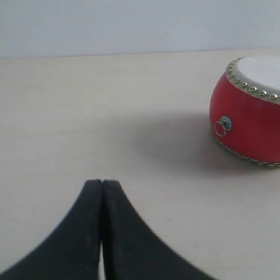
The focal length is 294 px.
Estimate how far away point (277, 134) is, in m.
0.312
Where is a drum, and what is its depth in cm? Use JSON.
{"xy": [255, 112], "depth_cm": 32.3}
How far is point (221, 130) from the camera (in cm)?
36.8
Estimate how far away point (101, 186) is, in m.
0.108
